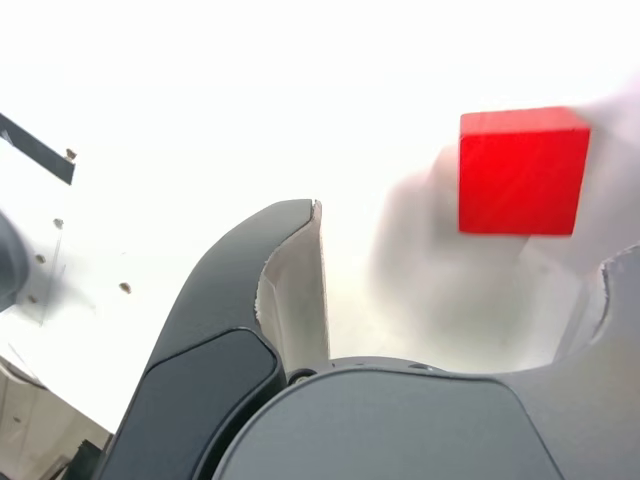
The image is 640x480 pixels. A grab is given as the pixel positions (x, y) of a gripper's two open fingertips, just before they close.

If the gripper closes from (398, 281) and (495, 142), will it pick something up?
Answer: No

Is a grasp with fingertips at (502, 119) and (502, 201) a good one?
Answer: No

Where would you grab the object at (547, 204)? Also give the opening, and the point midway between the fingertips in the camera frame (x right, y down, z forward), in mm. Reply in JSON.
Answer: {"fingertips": [[432, 165], [597, 158]], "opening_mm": 63, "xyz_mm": [81, -33, 163]}

